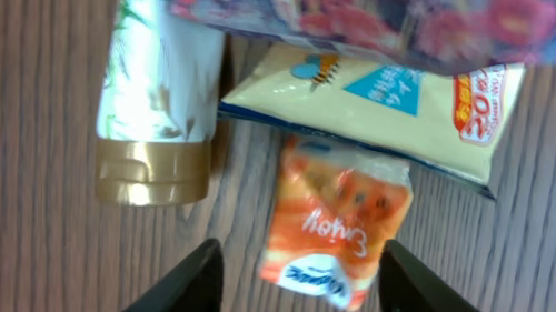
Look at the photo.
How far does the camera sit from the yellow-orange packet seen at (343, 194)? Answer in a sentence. In this image, the depth of the yellow-orange packet seen at (343, 194) is roughly 156 mm.
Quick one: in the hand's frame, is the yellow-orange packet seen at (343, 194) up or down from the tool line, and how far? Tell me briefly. Move 20 mm down.
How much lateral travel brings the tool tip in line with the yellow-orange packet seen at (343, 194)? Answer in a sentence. The arm's lateral step to align the jaws with the yellow-orange packet seen at (343, 194) is 19 mm right.
